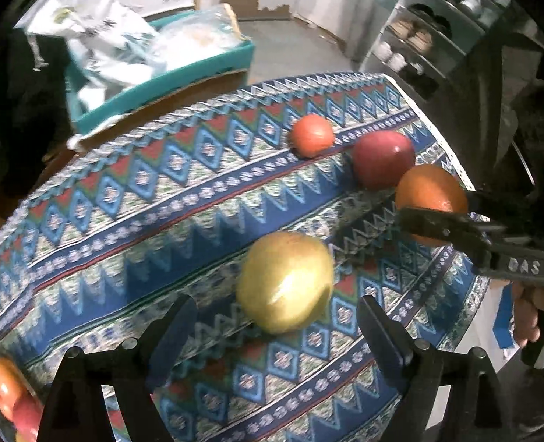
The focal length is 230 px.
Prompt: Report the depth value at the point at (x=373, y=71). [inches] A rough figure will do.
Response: Roughly 35 in from the viewpoint.

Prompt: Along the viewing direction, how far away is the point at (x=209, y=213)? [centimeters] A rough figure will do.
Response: It's about 20 cm away.

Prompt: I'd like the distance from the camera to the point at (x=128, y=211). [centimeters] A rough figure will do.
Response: The point at (x=128, y=211) sits about 18 cm away.

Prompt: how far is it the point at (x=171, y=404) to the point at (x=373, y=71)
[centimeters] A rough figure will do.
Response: About 134 cm, straight-line.

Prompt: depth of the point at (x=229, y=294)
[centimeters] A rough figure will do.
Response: It's about 18 cm away.

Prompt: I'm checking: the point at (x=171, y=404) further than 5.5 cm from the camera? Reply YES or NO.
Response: YES

